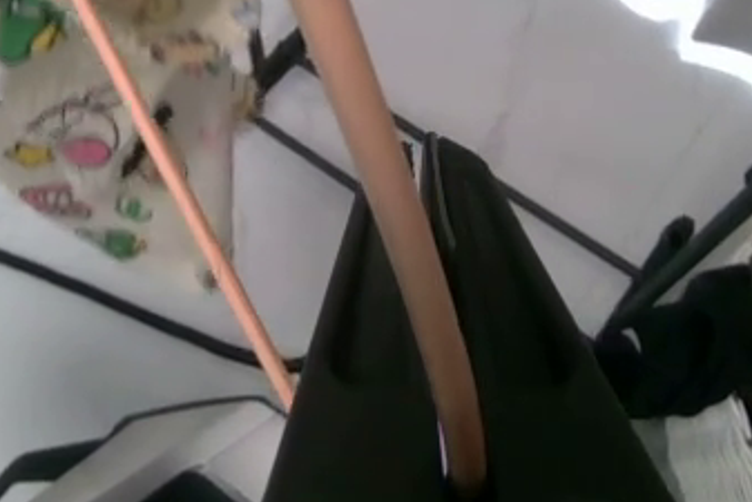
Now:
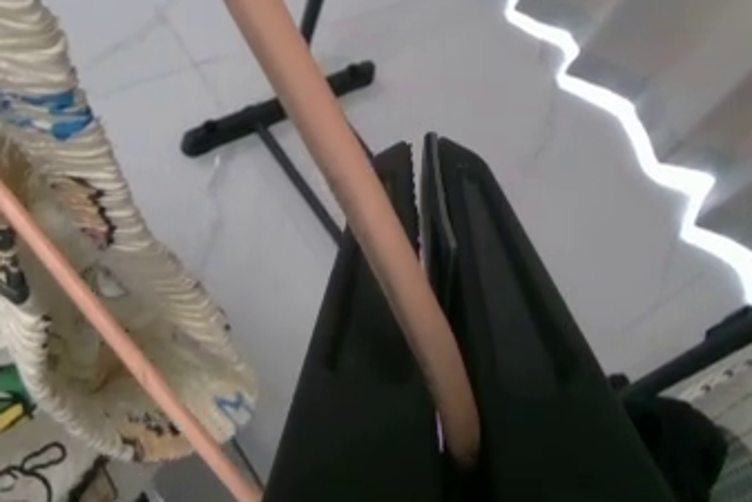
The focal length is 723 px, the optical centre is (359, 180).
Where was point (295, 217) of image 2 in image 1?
[312, 186]
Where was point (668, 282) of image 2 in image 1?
[702, 105]
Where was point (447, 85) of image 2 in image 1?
out of view
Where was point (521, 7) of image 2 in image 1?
out of view
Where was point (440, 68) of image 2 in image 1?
out of view
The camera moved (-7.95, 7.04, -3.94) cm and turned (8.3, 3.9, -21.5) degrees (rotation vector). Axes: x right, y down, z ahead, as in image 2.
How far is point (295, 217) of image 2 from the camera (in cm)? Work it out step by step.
In image 1: (312, 186)
Lens distortion: small
With the camera's turn undone = (312, 186) rotated by (-8.3, -3.9, 21.5) degrees = (244, 262)
Parallax in x = 244 - 295 = -51 px
Pixels from centre = 244 - 359 = -115 px
Depth = (focal length * move right - pixels from centre * move ahead) / parallax = (723 * (-7.95) - (-115) * (-3.94)) / (-51) = (-5747.85 - 453.1) / (-51) = -6200.95 / (-51) = 121.6 cm
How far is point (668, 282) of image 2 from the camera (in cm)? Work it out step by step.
In image 1: (702, 105)
Lens distortion: small
With the camera's turn undone = (702, 105) rotated by (-8.3, -3.9, 21.5) degrees = (631, 327)
Parallax in y = 327 - 282 = 45 px
Pixels from centre = 327 - 180 = 147 px
Depth = (focal length * move down - pixels from centre * move ahead) / parallax = (723 * 7.04 - 147 * (-3.94)) / 45 = (5089.92 - (-579.18)) / 45 = 5669.1 / 45 = 126.0 cm
